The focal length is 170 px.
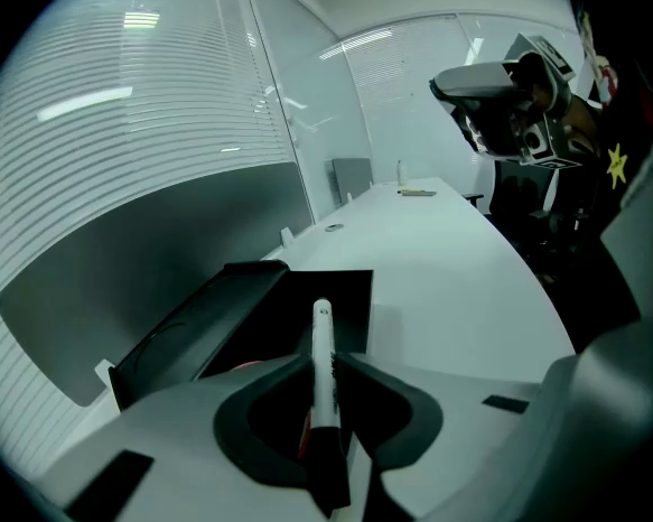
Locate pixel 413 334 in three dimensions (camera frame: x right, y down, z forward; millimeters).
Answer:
(95, 79, 162)

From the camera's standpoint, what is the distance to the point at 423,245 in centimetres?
32.3

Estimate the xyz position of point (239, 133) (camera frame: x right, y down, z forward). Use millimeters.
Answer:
(-229, -343, 361)

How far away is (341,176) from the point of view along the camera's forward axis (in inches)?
31.05

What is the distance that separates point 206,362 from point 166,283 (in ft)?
0.735

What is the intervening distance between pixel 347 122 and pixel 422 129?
694mm

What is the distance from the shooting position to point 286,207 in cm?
48.9

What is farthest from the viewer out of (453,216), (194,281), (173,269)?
(453,216)

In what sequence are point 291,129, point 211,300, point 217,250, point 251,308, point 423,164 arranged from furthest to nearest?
point 423,164, point 291,129, point 217,250, point 211,300, point 251,308

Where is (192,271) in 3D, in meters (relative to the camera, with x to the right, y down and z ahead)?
(-0.253, 0.018, 0.266)

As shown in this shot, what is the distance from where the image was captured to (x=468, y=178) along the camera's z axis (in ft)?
3.686

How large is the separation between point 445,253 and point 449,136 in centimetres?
148.5

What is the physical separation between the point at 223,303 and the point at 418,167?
1660 millimetres

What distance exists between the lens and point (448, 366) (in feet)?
0.393

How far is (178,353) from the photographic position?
112mm

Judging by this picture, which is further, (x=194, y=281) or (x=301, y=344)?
(x=194, y=281)

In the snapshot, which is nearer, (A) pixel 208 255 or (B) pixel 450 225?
(A) pixel 208 255

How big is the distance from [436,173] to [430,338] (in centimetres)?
159.2

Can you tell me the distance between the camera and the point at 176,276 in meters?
0.240

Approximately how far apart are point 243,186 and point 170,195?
166mm

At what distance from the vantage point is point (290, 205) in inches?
19.87

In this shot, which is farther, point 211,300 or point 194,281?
point 194,281

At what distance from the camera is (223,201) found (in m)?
0.316
